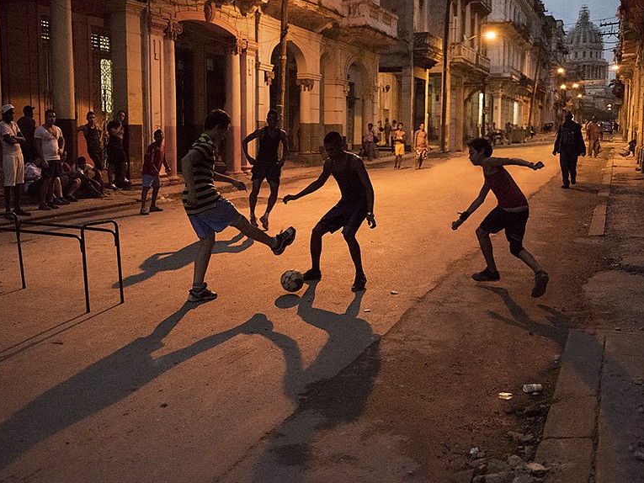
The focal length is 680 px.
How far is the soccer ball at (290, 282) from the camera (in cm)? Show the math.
Opposite edges: (280, 281), (304, 281)
True size ≈ 23.8 cm
Size in the image = 304 - 280 = 24 px
Distance = focal length * true size / size in the image = 680 * 23.8 / 24 = 674.3 cm
